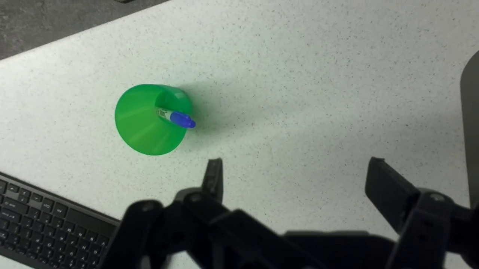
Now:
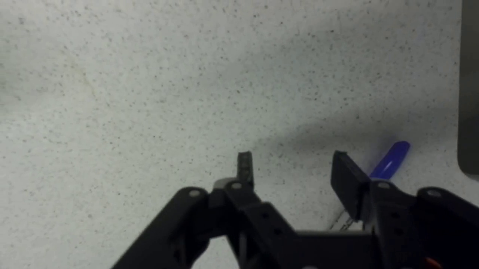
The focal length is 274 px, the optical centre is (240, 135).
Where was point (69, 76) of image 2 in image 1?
[263, 148]
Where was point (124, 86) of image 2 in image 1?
[288, 155]
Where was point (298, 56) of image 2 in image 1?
[380, 149]
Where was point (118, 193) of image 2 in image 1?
[264, 213]
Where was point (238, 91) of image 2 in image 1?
[345, 163]
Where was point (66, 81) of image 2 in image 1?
[261, 150]
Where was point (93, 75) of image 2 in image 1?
[275, 149]
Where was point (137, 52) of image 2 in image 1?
[299, 140]
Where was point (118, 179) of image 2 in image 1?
[267, 204]
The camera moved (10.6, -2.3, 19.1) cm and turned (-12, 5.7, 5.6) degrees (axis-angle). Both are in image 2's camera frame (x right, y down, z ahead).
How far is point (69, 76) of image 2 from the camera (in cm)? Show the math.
In image 1: (263, 148)
Lens distortion: small
Without the rotation = (263, 148) rotated by (12, -5.7, -5.6) degrees = (234, 89)
Parallax in x = 234 - 69 = 165 px
Pixels from centre = 234 - 240 = -6 px
Depth = (focal length * move right - pixels from centre * move ahead) / parallax = (274 * 10.6 - (-6) * 19.1) / 165 = (2904.4 - (-114.6)) / 165 = 3019 / 165 = 18.3 cm
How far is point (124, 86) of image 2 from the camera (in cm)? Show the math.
In image 1: (288, 155)
Lens distortion: small
Without the rotation = (288, 155) rotated by (12, -5.7, -5.6) degrees = (259, 94)
Parallax in x = 259 - 124 = 135 px
Pixels from centre = 259 - 240 = 19 px
Depth = (focal length * move right - pixels from centre * move ahead) / parallax = (274 * 10.6 - 19 * 19.1) / 135 = (2904.4 - 362.9) / 135 = 2541.5 / 135 = 18.8 cm
